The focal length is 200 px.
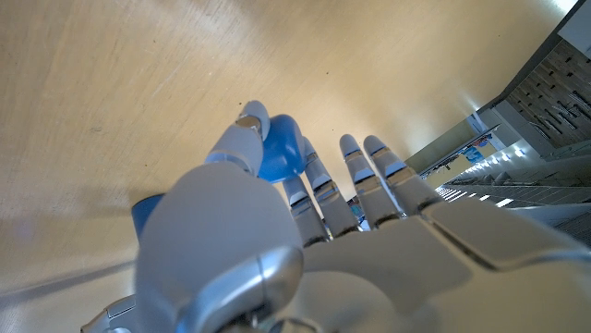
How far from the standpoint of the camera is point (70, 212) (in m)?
0.268

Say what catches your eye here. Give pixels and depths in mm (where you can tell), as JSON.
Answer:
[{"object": "cap", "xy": [279, 153]}, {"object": "tabletop", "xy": [139, 84], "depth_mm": 182}]

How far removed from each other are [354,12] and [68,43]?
0.252 m

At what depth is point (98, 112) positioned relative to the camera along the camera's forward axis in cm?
18.5

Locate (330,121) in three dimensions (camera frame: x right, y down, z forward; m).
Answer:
(0.066, -0.101, 0.408)

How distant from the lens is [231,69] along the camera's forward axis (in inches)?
8.35

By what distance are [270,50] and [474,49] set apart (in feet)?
1.735

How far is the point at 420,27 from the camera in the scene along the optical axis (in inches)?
12.11

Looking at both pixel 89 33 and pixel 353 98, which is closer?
pixel 89 33

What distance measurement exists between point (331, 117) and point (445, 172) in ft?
20.674

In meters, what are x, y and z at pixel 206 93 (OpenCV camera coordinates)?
(-0.097, -0.082, 0.221)

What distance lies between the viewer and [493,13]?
1.262 feet

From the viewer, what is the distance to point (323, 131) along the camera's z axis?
1.410 ft

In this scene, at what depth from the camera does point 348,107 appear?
40.2 centimetres

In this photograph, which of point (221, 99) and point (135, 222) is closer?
point (221, 99)

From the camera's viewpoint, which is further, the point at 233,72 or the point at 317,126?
the point at 317,126

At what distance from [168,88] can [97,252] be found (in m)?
0.371

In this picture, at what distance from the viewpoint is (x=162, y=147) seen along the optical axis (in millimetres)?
251
